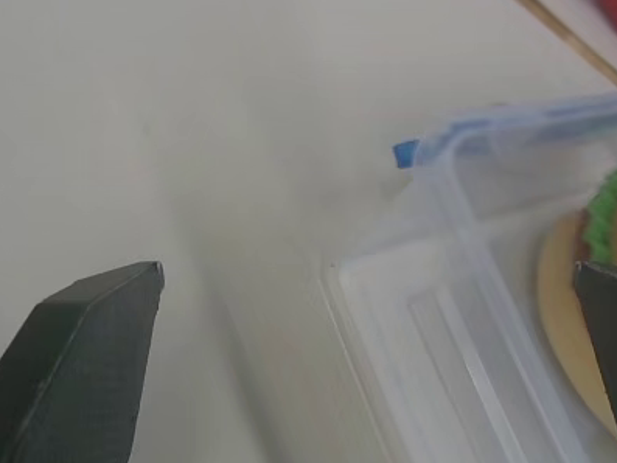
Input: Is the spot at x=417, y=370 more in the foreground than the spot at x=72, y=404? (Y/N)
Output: N
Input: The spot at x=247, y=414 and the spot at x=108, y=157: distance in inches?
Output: roughly 3.2 inches
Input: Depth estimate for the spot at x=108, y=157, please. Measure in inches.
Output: roughly 6.9 inches
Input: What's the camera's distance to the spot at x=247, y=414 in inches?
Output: roughly 6.1 inches
